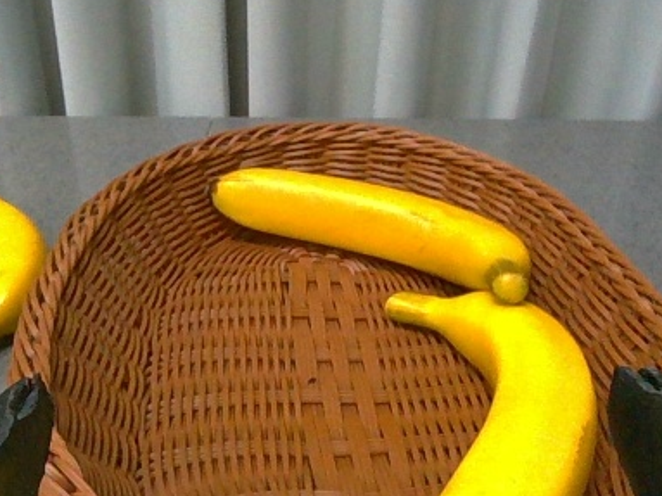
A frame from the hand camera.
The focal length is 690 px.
<question>Could you estimate how far point (156, 4) is from the camera?
(1) 112.3 centimeters
(2) 59.3 centimeters</question>
<answer>(2)</answer>
<question>Could you estimate how far point (280, 111) is from the camera?
(1) 64.5 centimeters
(2) 184.4 centimeters
(3) 109.0 centimeters
(4) 312.0 centimeters</question>
<answer>(1)</answer>
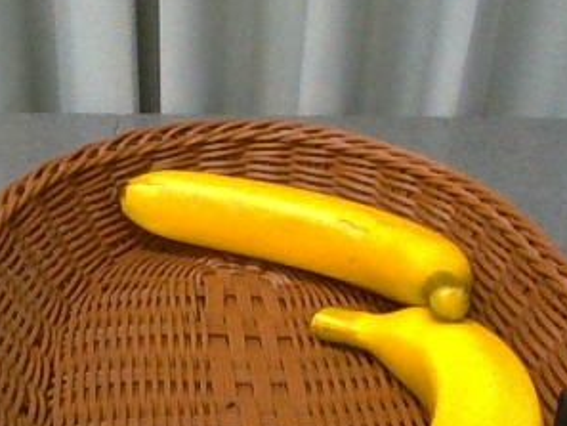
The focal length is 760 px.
<question>Could you estimate how far point (151, 39) is from the camera?
(1) 62.9 centimeters
(2) 121.4 centimeters
(3) 234.3 centimeters</question>
<answer>(1)</answer>
<question>Could you estimate how far point (535, 331) is from the camera?
(1) 18.3 centimeters
(2) 31.6 centimeters
(3) 94.3 centimeters
(4) 54.6 centimeters</question>
<answer>(2)</answer>
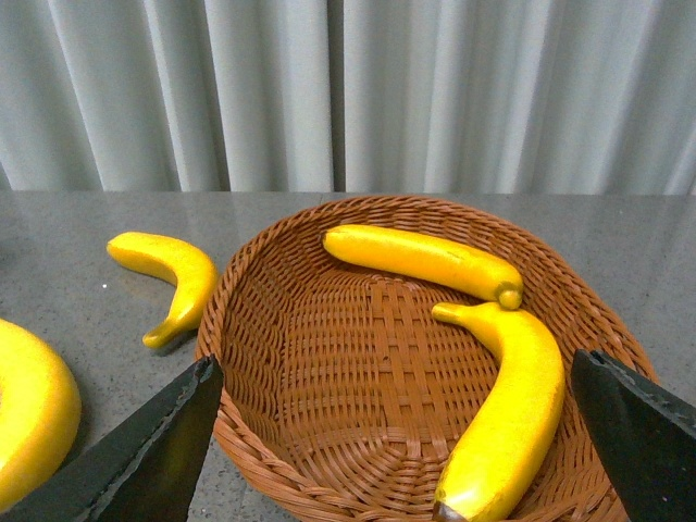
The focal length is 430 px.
<question>Could you estimate how far point (303, 502) is from the camera?
(1) 16.0 centimeters
(2) 33.0 centimeters
(3) 67.9 centimeters</question>
<answer>(1)</answer>
<question>Could you estimate how far point (476, 77) is from the camera?
(1) 94.2 centimeters
(2) 58.0 centimeters</question>
<answer>(2)</answer>
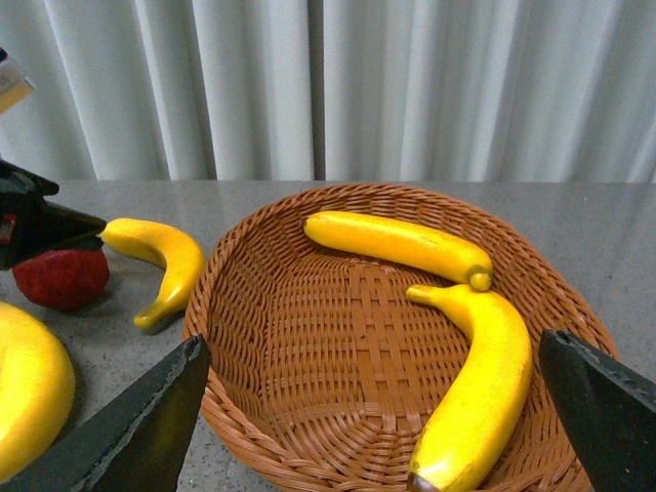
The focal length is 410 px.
<question>Could you estimate how far point (15, 416) is from the camera?
(1) 21.2 centimeters
(2) 10.0 centimeters
(3) 4.8 centimeters</question>
<answer>(1)</answer>
<question>Could you estimate how far point (576, 129) is from the camera?
(1) 59.7 centimeters
(2) 210.2 centimeters
(3) 112.1 centimeters
(4) 31.8 centimeters</question>
<answer>(1)</answer>
